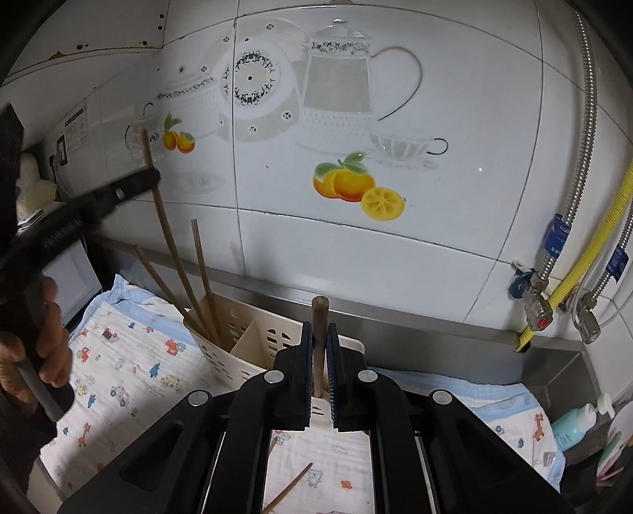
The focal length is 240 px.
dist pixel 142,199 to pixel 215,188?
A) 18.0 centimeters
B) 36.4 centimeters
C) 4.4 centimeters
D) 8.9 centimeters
A)
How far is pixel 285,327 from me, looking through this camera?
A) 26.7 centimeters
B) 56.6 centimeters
A)
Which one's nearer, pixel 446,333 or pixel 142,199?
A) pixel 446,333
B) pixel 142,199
A)
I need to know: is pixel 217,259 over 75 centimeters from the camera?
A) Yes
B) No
B)
